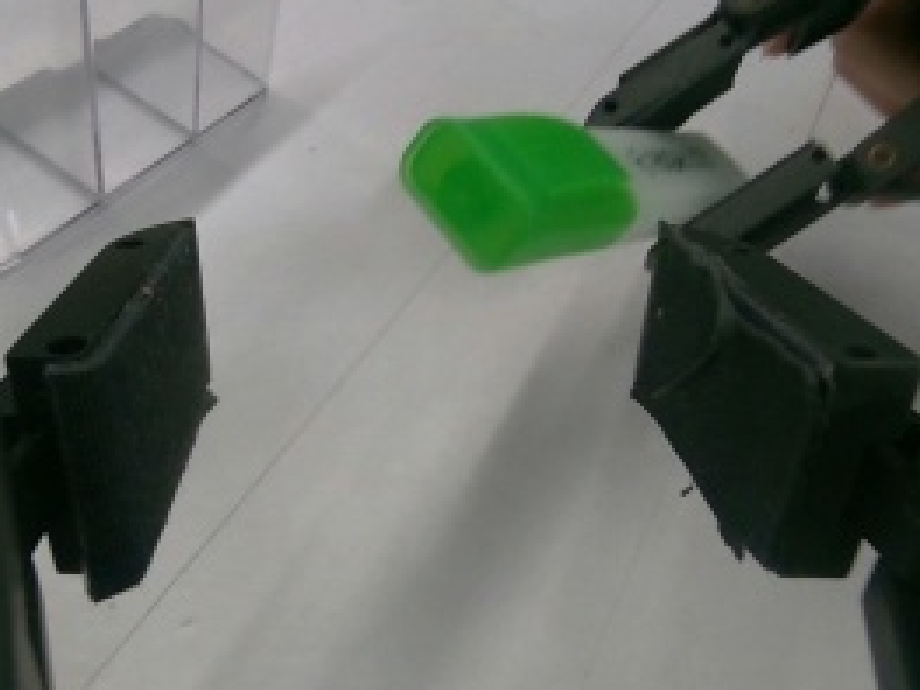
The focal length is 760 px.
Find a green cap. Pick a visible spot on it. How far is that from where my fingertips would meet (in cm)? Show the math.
Where the fingertips would meet: at (408, 317), depth ≈ 10.8 cm
Green cap: at (515, 183), depth ≈ 11.4 cm
Forward = object depth - fingertip depth = 11.4 - 10.8 = 0.6 cm
Right of the fingertips ≈ 1.6 cm
Down from the fingertips ≈ -2.0 cm
Total distance = √(forward² + right² + down²) = √(0.6² + 1.6² + (-2.0)²) = 2.6 cm
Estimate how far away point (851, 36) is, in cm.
19.9
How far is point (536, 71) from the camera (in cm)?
32.2
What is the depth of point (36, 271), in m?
0.213
